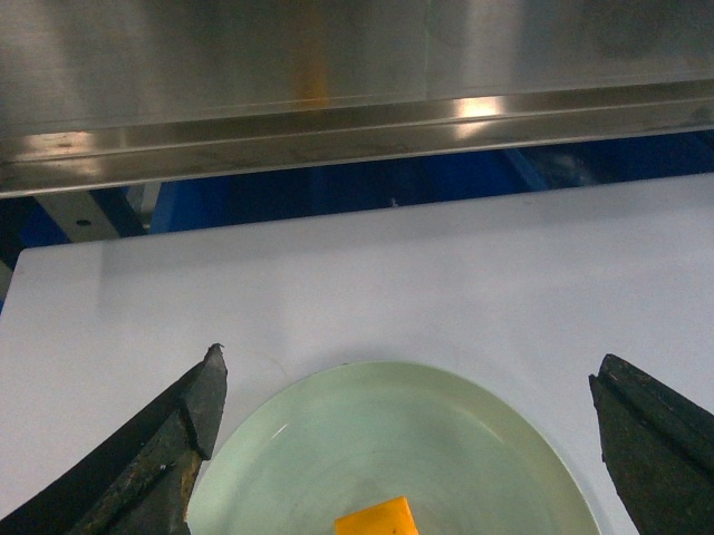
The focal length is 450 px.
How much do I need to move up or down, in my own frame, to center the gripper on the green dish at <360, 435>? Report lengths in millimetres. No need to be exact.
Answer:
108 mm down
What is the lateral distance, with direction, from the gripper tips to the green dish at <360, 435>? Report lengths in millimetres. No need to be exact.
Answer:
11 mm to the left
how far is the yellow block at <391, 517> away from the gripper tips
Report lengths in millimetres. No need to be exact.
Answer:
89 mm
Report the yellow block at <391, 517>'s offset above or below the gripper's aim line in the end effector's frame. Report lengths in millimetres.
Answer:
87 mm down
